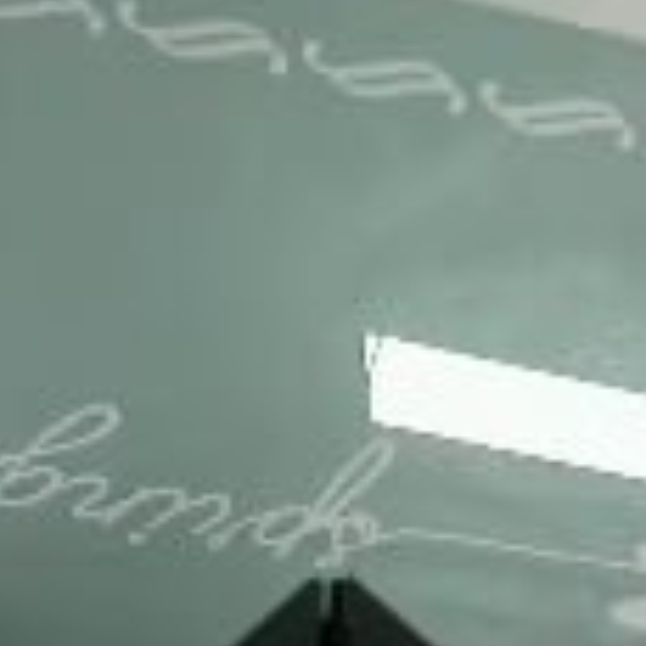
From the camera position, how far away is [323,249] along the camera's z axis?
277mm

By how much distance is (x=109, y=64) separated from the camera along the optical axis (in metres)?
0.25

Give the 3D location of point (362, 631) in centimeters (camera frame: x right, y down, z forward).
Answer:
(0.5, 4.1, 16.9)

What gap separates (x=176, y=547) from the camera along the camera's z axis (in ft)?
1.07

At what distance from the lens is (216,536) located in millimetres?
325

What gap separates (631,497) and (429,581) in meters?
0.06

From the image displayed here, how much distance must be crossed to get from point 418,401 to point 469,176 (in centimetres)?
6.0

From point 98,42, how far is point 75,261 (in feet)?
0.17

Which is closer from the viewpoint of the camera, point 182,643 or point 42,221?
point 42,221

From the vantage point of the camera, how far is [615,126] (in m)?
0.26

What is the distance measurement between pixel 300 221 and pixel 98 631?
0.458 ft

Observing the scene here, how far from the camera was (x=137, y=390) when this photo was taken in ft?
0.98

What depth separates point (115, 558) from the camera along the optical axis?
0.33 m

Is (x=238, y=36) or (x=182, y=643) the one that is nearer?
(x=238, y=36)

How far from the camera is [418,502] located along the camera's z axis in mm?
319

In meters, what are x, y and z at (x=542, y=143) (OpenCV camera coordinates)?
(0.045, -0.037, 0.264)

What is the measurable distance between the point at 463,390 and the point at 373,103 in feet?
0.25

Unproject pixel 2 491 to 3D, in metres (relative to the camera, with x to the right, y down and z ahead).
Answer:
(-0.079, 0.041, 0.315)

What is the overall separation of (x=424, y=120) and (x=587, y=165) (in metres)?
0.04

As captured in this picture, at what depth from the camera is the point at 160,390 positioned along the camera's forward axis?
298mm
